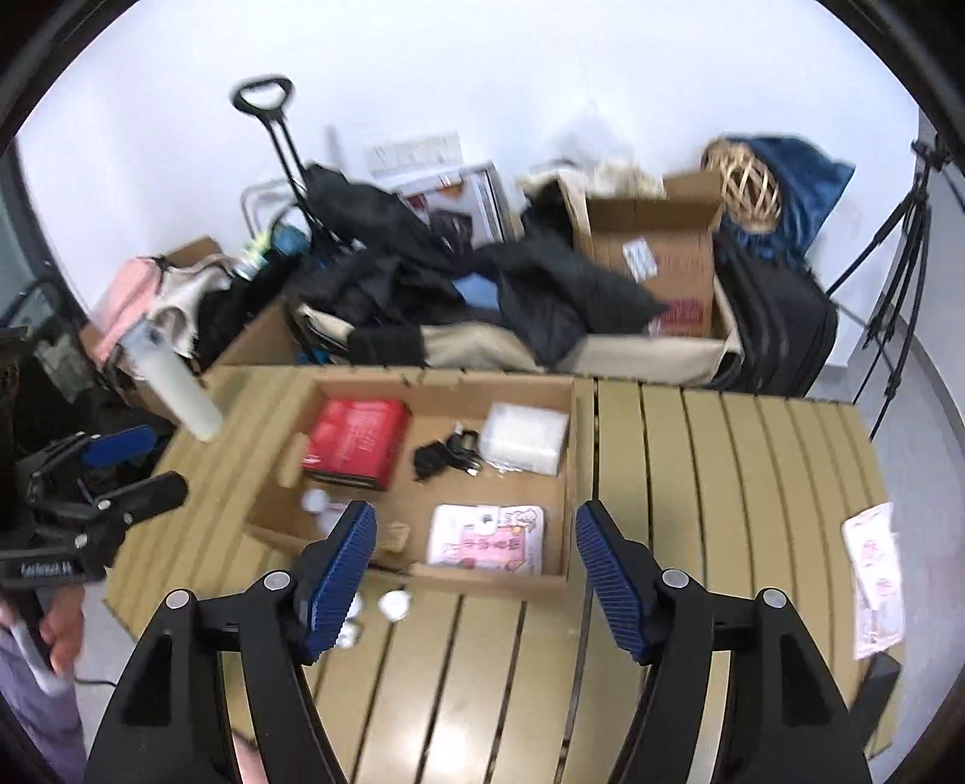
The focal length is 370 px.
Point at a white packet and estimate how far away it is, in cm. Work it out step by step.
Pixel: (525, 438)
Edge pixels: (518, 470), (527, 406)
Size in the image = sqrt((527 - 518)^2 + (470 - 406)^2) = 65 px
Real size ≈ 6.8 cm
Distance = focal length * real size / size in the image = 370 * 6.8 / 65 = 38.7 cm
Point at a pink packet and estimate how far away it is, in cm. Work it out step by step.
Pixel: (489, 537)
Edge pixels: (428, 535), (543, 541)
Size in the image = sqrt((543 - 428)^2 + (541 - 535)^2) = 115 px
Real size ≈ 10.8 cm
Distance = focal length * real size / size in the image = 370 * 10.8 / 115 = 34.7 cm
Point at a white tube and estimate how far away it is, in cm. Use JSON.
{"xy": [181, 386], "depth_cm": 42.5}
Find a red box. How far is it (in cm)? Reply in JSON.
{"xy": [356, 444], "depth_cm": 40.2}
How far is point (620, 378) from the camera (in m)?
0.460
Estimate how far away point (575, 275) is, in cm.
40.6
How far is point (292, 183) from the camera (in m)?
0.614
